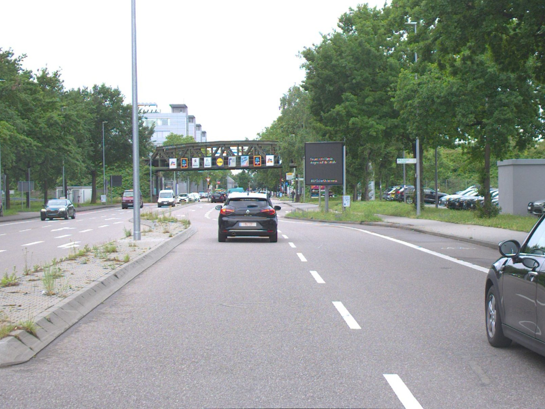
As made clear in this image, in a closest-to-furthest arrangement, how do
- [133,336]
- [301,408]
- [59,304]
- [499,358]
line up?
[301,408], [499,358], [133,336], [59,304]

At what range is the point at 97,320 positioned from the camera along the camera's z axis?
1312cm

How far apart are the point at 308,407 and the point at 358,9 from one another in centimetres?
6603

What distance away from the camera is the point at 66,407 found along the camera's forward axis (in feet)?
26.8

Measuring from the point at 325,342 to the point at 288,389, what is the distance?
270 centimetres

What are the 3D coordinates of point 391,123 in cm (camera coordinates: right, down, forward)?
(669, -452, 6525)

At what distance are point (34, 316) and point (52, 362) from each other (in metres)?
2.19

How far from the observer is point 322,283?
18.8 metres

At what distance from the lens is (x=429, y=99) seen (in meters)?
49.0

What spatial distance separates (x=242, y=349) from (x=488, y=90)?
37.8m

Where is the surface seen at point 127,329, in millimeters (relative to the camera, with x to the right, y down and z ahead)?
(-1556, 1332, 12596)

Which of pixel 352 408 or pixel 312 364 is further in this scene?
pixel 312 364

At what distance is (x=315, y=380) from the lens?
9.40 metres

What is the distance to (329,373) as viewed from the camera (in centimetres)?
980

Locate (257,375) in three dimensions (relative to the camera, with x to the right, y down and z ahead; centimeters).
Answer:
(-12, 140, 966)

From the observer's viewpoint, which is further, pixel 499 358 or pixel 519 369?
pixel 499 358

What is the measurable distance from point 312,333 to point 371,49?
54828mm

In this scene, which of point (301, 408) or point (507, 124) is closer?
point (301, 408)

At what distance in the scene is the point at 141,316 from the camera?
13867 millimetres

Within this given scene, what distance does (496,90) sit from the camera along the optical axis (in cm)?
4723

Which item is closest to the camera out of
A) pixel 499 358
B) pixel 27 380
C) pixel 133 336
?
pixel 27 380

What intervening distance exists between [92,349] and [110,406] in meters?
2.80

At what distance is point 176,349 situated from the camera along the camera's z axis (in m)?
11.1
